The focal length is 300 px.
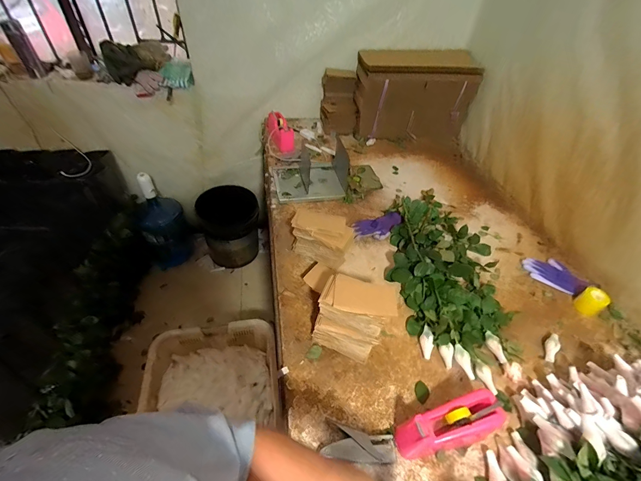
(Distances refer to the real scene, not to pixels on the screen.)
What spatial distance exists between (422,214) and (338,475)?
2.846 ft

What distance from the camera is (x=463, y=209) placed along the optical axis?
122.1 centimetres

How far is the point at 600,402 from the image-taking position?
24.27 inches

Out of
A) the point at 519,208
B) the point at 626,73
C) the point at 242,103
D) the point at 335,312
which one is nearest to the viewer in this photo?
the point at 335,312

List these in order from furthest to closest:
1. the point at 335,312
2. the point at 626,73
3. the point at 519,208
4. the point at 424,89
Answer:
the point at 424,89, the point at 519,208, the point at 626,73, the point at 335,312

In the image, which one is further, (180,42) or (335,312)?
(180,42)

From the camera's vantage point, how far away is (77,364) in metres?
1.043

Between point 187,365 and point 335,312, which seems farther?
point 187,365

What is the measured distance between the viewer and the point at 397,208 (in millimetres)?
1148

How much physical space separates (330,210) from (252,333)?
628mm

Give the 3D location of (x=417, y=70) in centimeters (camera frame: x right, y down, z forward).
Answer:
(43.8, -76.9, 137.4)

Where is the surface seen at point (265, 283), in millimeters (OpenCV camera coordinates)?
(-339, 265, 1877)

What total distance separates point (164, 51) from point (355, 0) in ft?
2.853

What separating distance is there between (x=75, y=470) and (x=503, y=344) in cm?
87.0

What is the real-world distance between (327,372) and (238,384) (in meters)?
0.712

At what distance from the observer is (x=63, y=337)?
112.1 cm

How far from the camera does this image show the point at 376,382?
2.357ft

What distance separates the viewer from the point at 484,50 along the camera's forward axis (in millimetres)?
1411

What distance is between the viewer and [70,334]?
1.121m

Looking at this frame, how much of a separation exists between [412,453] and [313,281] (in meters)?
0.437

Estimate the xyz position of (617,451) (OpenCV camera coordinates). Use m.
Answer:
(0.542, 0.385, 0.553)

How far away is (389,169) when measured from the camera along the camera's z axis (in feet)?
4.418

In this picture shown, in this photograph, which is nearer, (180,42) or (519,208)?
(519,208)
